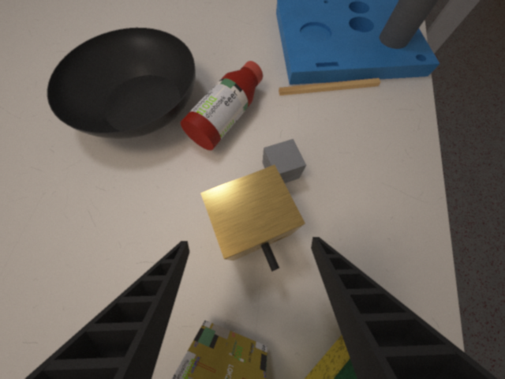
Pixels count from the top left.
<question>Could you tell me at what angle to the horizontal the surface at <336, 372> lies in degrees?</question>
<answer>90</answer>
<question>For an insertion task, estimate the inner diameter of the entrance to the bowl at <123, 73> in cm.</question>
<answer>16.9</answer>
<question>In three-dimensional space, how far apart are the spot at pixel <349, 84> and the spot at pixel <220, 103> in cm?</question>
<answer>19.3</answer>
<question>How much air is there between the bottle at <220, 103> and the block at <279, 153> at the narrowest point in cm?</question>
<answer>5.4</answer>
